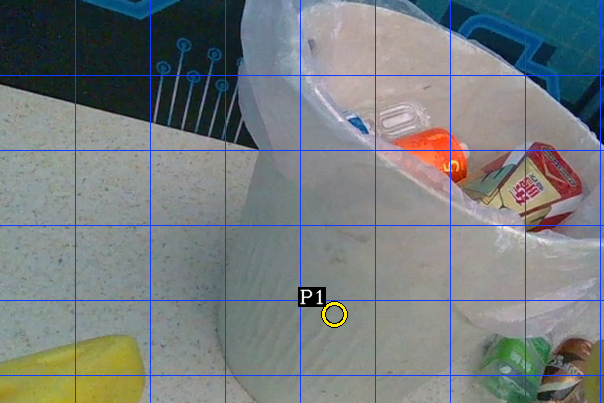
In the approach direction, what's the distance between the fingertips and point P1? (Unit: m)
0.150 m
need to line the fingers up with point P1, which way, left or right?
Left
